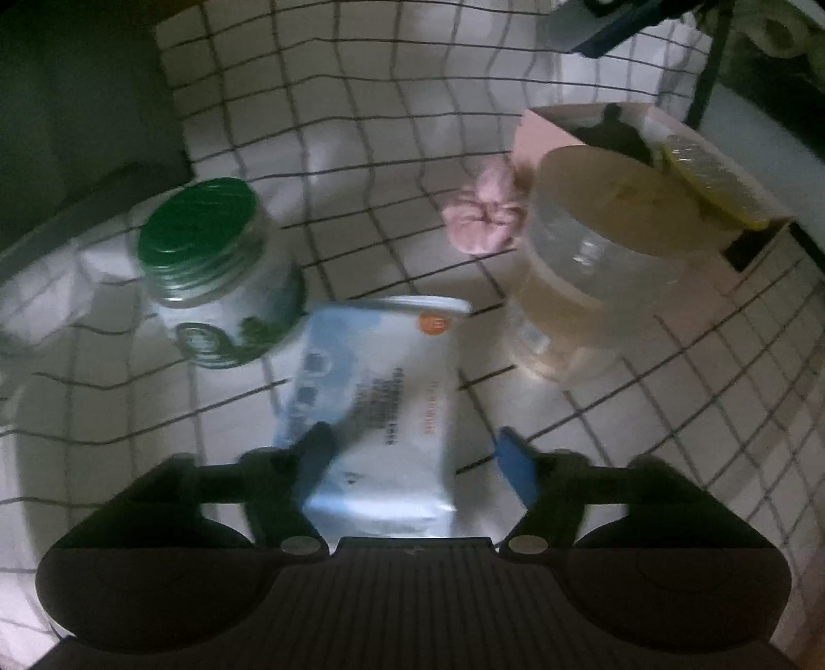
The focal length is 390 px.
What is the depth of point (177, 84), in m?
0.199
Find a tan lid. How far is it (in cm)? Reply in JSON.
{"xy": [634, 205], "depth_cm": 12.4}
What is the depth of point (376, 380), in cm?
18.0
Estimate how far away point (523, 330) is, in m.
0.176
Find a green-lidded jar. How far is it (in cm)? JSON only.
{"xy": [225, 282], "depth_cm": 15.2}
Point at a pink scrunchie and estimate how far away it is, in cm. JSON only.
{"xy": [485, 217], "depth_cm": 23.4}
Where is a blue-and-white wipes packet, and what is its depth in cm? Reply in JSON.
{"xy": [379, 364], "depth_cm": 18.5}
